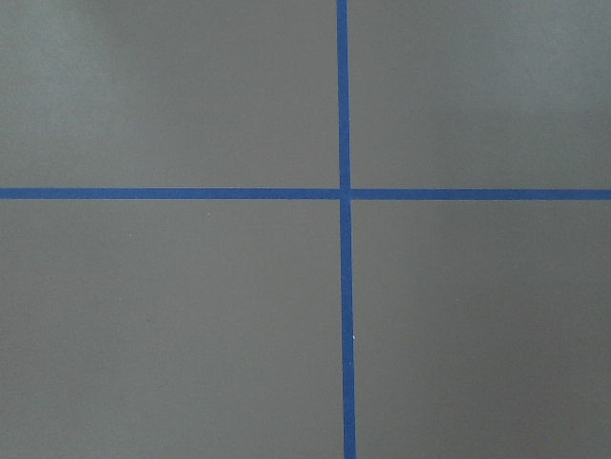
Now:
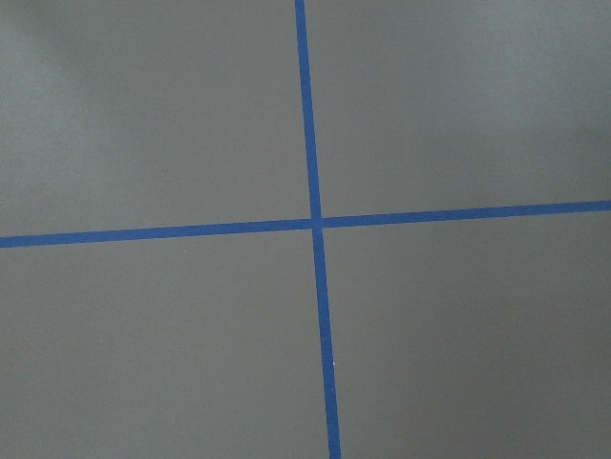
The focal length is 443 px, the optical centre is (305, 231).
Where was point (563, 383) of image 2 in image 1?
[587, 374]
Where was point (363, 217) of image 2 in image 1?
[393, 191]
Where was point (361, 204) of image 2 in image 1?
[392, 177]
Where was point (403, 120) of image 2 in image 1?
[441, 93]
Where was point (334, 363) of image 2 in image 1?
[354, 338]
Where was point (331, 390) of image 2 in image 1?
[350, 364]
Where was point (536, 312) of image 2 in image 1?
[565, 300]
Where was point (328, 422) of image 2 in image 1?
[345, 395]
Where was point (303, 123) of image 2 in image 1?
[337, 90]
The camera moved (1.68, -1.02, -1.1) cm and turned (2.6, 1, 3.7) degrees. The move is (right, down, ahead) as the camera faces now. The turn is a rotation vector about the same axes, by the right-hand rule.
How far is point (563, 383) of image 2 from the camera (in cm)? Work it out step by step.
Same point in image 1: (587, 374)
Lens distortion: small
Corrected for the turn = (587, 374) rotated by (-2.6, -1, -3.7) degrees = (590, 376)
Disparity in x = 590 - 563 = 27 px
Pixels from centre = 590 - 305 = 285 px
Depth = (focal length × move right - pixels from centre × move ahead) / disparity = (443 × 1.68 - 285 × (-1.1)) / 27 = (744.24 - (-313.5)) / 27 = 1057.74 / 27 = 39.2 cm
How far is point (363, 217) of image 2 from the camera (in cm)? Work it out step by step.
Same point in image 1: (393, 191)
Lens distortion: small
Corrected for the turn = (393, 191) rotated by (-2.6, -1, -3.7) degrees = (383, 206)
Disparity in x = 383 - 363 = 20 px
Pixels from centre = 383 - 305 = 78 px
Depth = (focal length × move right - pixels from centre × move ahead) / disparity = (443 × 1.68 - 78 × (-1.1)) / 20 = (744.24 - (-85.8)) / 20 = 830.04 / 20 = 41.5 cm
